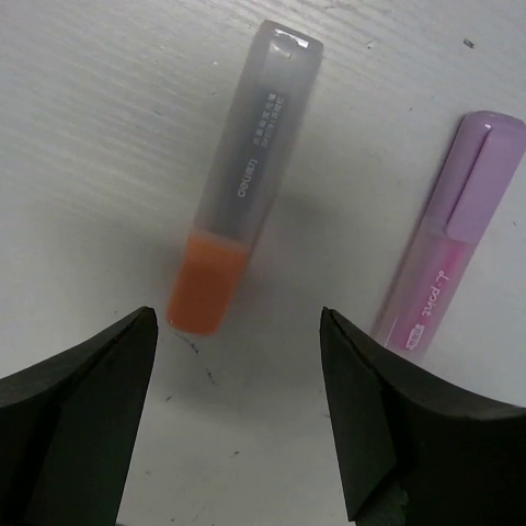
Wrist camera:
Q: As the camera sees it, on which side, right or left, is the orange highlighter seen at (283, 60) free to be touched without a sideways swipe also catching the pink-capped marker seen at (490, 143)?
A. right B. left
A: B. left
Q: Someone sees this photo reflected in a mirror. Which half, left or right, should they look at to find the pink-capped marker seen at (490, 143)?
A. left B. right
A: A. left
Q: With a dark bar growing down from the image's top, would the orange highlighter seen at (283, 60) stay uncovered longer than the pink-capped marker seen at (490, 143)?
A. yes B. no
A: B. no
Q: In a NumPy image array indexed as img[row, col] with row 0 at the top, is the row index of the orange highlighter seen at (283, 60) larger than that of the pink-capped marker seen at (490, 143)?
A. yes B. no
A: B. no
